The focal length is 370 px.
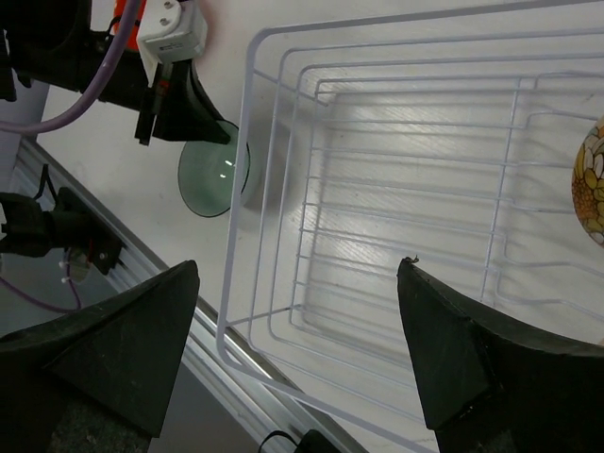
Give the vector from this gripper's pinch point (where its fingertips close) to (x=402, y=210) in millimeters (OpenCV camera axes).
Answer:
(100, -32, 227)

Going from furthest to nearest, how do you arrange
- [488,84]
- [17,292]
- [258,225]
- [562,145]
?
[17,292], [258,225], [488,84], [562,145]

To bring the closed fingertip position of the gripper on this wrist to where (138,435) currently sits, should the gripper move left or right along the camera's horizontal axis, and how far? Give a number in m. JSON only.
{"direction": "left", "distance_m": 0.041}

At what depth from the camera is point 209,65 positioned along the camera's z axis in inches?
19.86

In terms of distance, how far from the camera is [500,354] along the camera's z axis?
6.9 centimetres

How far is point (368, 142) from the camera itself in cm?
39.3

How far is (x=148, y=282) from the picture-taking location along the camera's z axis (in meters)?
0.118

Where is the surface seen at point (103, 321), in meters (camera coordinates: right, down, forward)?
(-0.048, 0.023, 0.087)

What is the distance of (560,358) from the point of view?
5.6cm

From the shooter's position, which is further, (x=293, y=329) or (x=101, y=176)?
(x=101, y=176)

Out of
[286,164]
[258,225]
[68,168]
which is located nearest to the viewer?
[286,164]

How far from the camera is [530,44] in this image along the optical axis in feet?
1.038

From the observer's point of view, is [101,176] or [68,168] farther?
[68,168]

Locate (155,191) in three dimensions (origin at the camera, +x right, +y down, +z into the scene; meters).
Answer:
(-0.236, -0.051, 0.566)

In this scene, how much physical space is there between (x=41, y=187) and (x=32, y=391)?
31.88 inches

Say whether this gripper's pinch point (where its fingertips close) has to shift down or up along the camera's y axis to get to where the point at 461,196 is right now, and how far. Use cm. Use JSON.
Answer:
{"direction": "up", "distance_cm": 4.5}

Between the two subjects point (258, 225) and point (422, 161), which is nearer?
point (422, 161)

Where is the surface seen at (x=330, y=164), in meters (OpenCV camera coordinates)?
(0.024, -0.067, 0.415)

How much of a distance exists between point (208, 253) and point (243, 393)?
191mm

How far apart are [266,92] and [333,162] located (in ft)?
0.430

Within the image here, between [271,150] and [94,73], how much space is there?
188mm

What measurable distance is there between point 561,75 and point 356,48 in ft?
0.639

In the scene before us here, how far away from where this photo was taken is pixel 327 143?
0.417 m

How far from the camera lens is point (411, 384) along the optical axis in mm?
375

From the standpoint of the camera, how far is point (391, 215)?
0.381m

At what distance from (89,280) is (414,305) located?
0.693 m

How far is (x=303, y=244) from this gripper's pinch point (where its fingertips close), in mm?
286
